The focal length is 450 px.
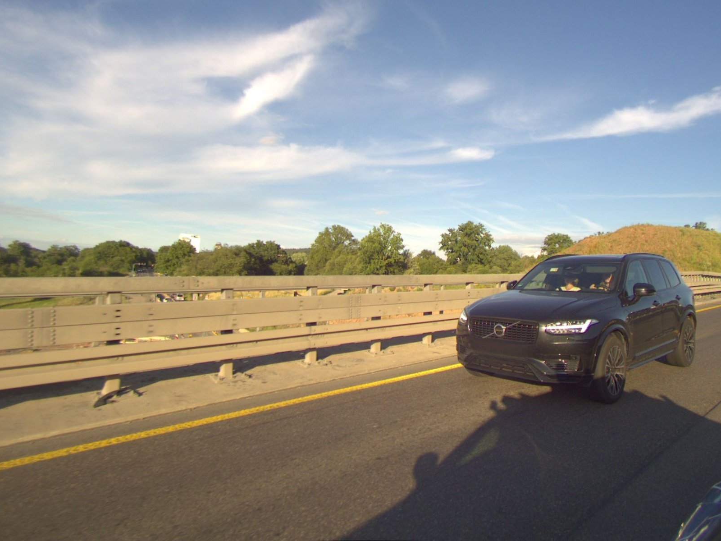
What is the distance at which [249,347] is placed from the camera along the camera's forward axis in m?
51.5

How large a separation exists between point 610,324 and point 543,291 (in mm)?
1441

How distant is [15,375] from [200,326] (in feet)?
160

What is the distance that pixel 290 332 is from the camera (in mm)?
6237

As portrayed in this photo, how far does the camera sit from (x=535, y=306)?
5.39 metres

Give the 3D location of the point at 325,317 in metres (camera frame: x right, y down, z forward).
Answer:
(-0.51, 0.67, 6.65)

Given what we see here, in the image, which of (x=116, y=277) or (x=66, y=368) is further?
(x=66, y=368)

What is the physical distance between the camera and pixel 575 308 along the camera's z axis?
504 centimetres

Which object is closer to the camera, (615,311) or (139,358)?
(615,311)

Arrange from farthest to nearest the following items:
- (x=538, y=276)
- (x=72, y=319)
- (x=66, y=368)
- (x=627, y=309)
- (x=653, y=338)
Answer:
(x=72, y=319)
(x=66, y=368)
(x=538, y=276)
(x=653, y=338)
(x=627, y=309)

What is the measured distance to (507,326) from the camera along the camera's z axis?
5489 millimetres

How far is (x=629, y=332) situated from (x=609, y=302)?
1.43ft

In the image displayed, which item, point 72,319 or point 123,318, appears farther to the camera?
point 72,319

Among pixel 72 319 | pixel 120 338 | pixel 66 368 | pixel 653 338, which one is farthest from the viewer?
pixel 72 319

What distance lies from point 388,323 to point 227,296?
2794 millimetres

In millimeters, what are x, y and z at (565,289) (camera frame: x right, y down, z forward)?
(2909, 255, 6306)

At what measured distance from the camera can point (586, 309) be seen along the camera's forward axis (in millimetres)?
5059

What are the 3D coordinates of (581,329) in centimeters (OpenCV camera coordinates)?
(248, 64, 497)

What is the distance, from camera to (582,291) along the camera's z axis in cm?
588

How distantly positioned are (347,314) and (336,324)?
0.26m

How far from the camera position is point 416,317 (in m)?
7.93

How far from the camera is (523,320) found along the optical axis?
5350mm

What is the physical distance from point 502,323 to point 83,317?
8139 cm
